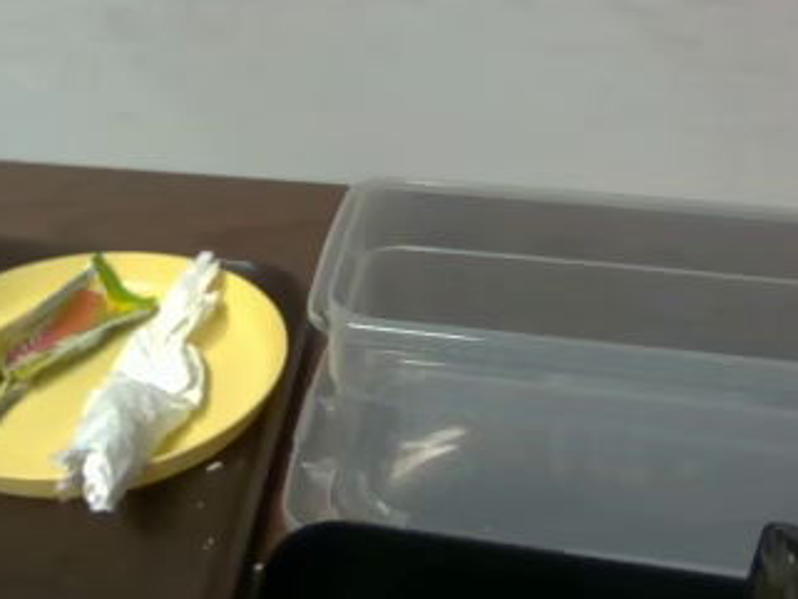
<question>If a person nudged the tub located at x=694, y=376 into line with the gripper, toward which side of the image would they nudge it?
Options: right | left</question>
<answer>left</answer>
<question>Looking at this image, if the gripper moves 10 cm forward, will the fingertips travel beyond the tub located at x=694, y=376?
Options: No | Yes</question>
<answer>No</answer>
